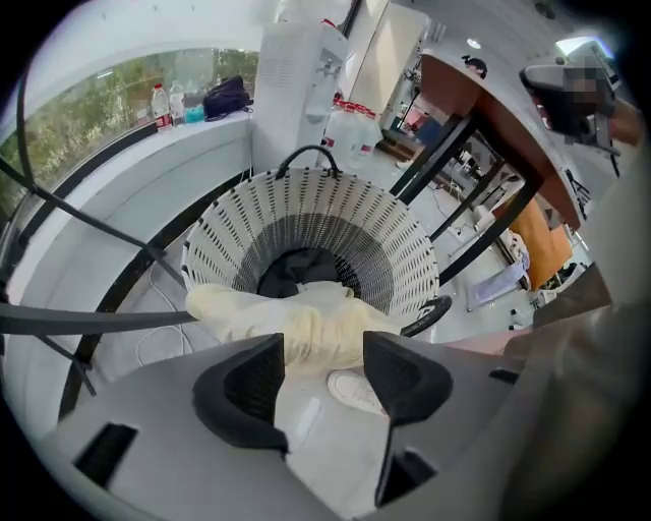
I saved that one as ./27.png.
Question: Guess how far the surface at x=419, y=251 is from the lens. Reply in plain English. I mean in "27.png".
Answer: The depth of the surface at x=419, y=251 is 33 cm.

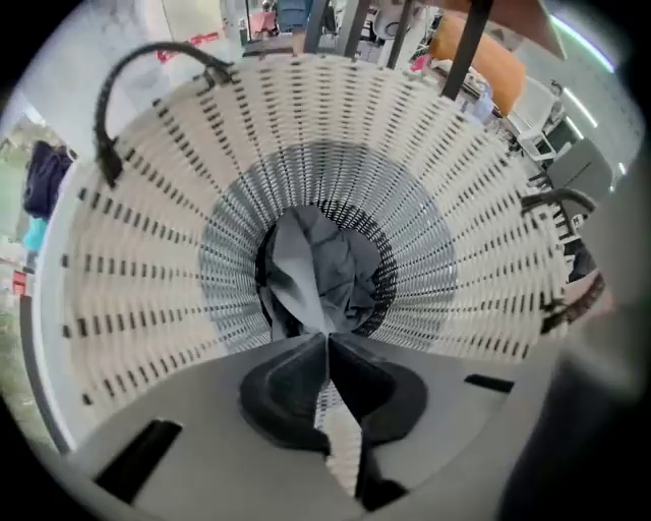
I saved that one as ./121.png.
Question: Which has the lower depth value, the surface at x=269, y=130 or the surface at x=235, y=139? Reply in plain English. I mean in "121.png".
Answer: Of the surface at x=269, y=130 and the surface at x=235, y=139, the lower depth value goes to the surface at x=235, y=139.

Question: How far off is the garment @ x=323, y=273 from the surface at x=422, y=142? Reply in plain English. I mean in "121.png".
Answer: The distance of the surface at x=422, y=142 from the garment @ x=323, y=273 is about 32 cm.

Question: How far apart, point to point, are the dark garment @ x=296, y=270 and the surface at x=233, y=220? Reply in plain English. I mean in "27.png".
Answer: The dark garment @ x=296, y=270 and the surface at x=233, y=220 sit about 30 cm from each other.

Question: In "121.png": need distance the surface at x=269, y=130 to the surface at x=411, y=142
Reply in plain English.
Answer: distance from the surface at x=269, y=130 to the surface at x=411, y=142 is roughly 22 cm

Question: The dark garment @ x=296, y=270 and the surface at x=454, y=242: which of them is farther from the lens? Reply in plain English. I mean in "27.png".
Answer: Comparing the dark garment @ x=296, y=270 with the surface at x=454, y=242, the object at greater depth is the surface at x=454, y=242.

